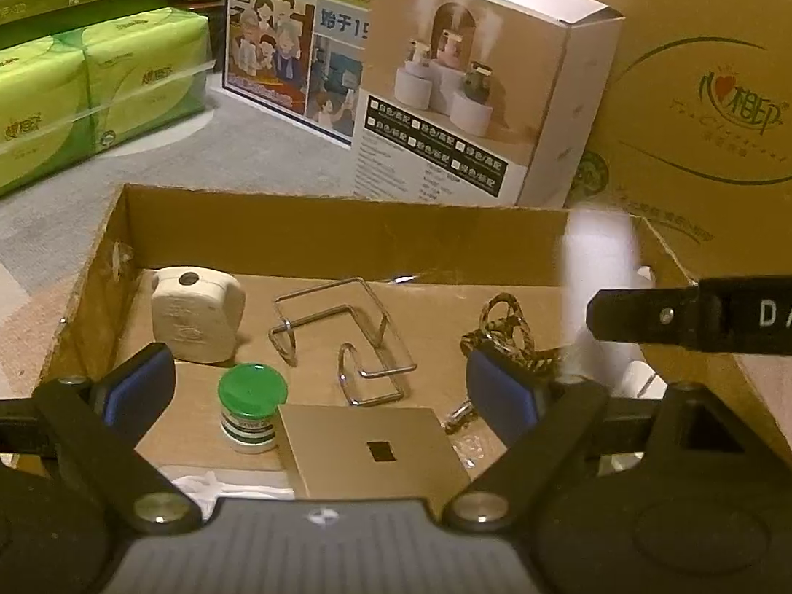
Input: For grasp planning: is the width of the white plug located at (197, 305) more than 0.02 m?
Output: yes
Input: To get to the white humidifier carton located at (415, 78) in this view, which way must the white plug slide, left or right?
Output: right
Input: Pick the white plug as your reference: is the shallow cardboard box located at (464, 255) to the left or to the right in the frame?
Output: right
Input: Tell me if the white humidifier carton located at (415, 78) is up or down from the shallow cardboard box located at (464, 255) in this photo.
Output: up
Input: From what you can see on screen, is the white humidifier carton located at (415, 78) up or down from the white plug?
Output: up
